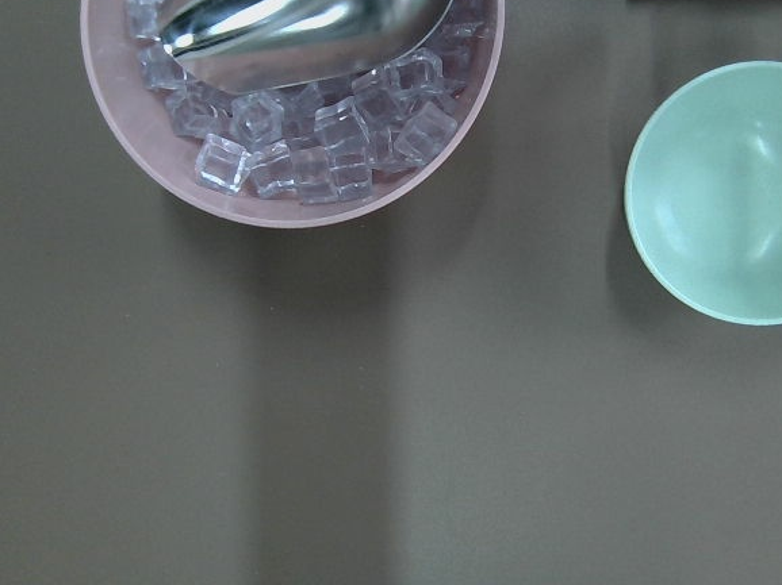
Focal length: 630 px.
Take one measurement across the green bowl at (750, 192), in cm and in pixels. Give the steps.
True size ≈ 13.6 cm
Opposite edges: (744, 62), (744, 323)
Apparent size = 323 - 62 = 261 px
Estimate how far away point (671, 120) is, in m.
0.340
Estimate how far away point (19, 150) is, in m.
0.396
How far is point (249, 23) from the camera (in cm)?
28.9
